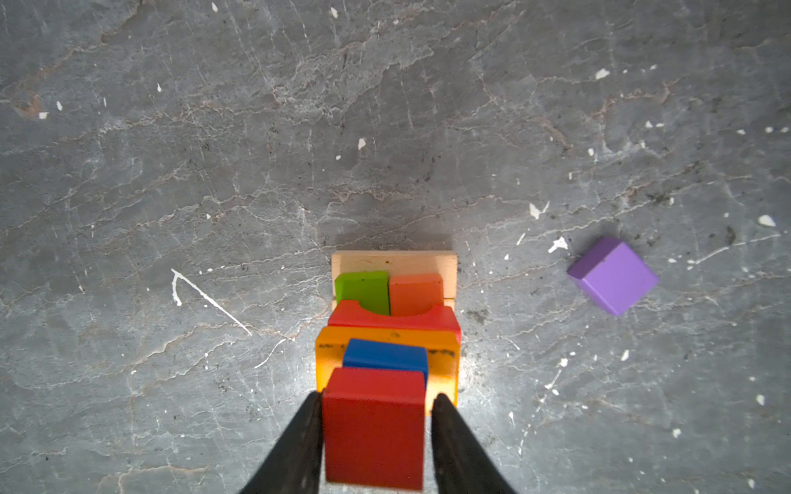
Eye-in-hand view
the red block at pixel (373, 427) camera distance: 8 centimetres.
